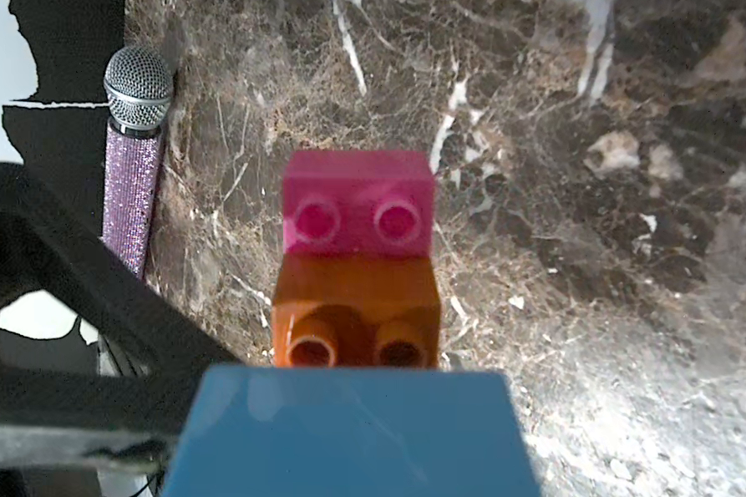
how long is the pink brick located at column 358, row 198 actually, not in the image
About 3.0 cm.
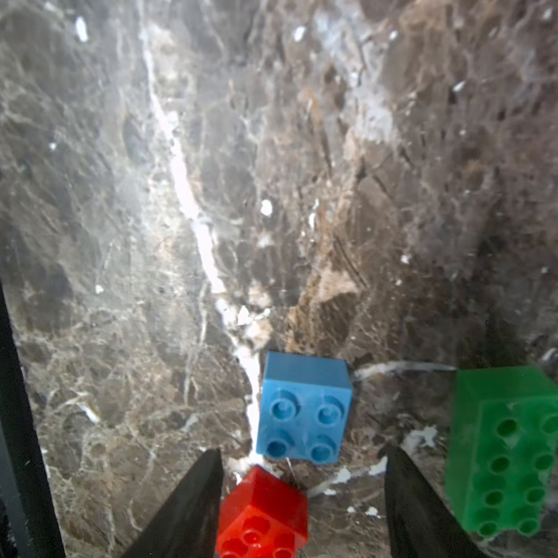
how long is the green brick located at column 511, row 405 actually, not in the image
About 6.6 cm.
